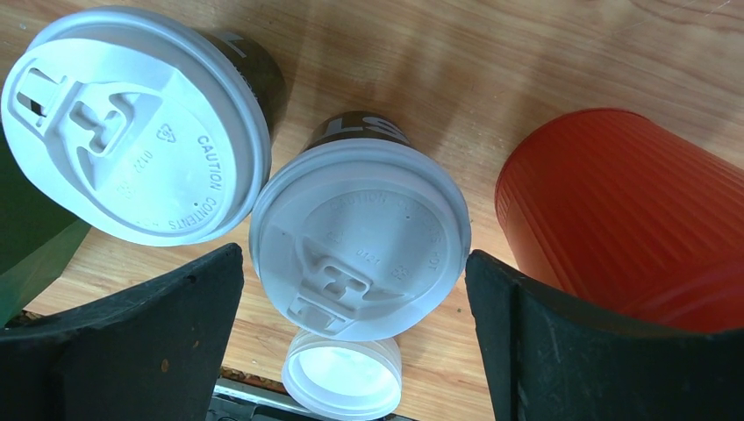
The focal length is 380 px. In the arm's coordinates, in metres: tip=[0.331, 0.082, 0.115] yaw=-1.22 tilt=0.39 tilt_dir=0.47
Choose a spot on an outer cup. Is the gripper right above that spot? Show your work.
Outer cup: at (360, 240)
Spot straight below the gripper: (353, 253)
Offset right in the picture ≈ 0.005 m
Offset up in the picture ≈ 0.015 m
Picture right, in the arm's axes = (cos(yaw), sin(yaw)) = (cos(-1.22), sin(-1.22)) = (0.344, -0.939)
Picture up, in the arm's axes = (-sin(yaw), cos(yaw)) = (0.939, 0.344)
Move = offset right · picture right + offset up · picture up = 0.005 · (0.344, -0.939) + 0.015 · (0.939, 0.344) = (0.016, 0.000) m
Target = tip + move = (0.331, 0.082) + (0.016, 0.000) = (0.347, 0.082) m
Distance to move = √(0.016² + 0.000²) = 0.016 m
Lined up (within 0.02 m)? 0.016 < 0.02, so yes
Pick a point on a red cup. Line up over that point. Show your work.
Red cup: at (621, 201)
Spot straight below the gripper: (353, 253)
Offset right in the picture ≈ 0.102 m
Offset up in the picture ≈ 0.021 m
Picture right, in the arm's axes = (cos(yaw), sin(yaw)) = (cos(-1.22), sin(-1.22)) = (0.344, -0.939)
Picture up, in the arm's axes = (-sin(yaw), cos(yaw)) = (0.939, 0.344)
Move = offset right · picture right + offset up · picture up = 0.102 · (0.344, -0.939) + 0.021 · (0.939, 0.344) = (0.055, -0.089) m
Target = tip + move = (0.331, 0.082) + (0.055, -0.089) = (0.386, -0.007) m
Distance to move = √(0.055² + (-0.089)²) = 0.105 m
Lined up before moving (within 0.02 m)? 0.105 ≥ 0.02, so no
